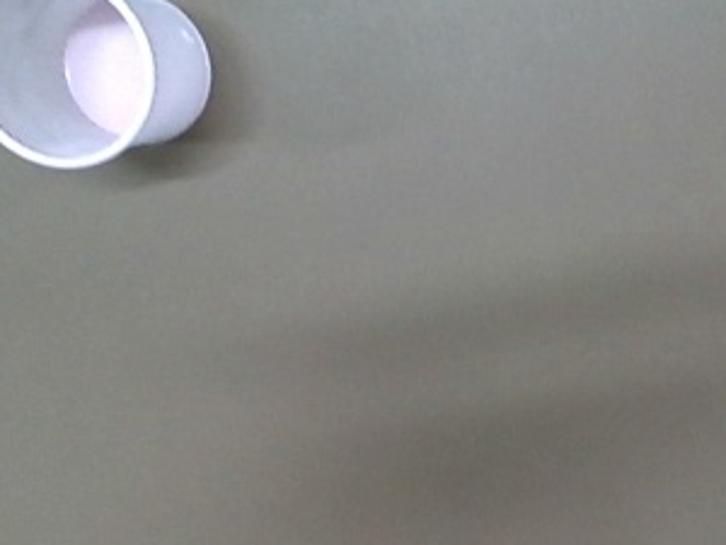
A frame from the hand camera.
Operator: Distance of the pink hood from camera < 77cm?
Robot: not in view
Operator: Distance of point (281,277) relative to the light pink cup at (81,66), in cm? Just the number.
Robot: 16
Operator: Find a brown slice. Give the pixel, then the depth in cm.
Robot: not visible
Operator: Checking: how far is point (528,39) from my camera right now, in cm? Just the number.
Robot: 52
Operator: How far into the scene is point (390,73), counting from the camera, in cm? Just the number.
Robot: 54
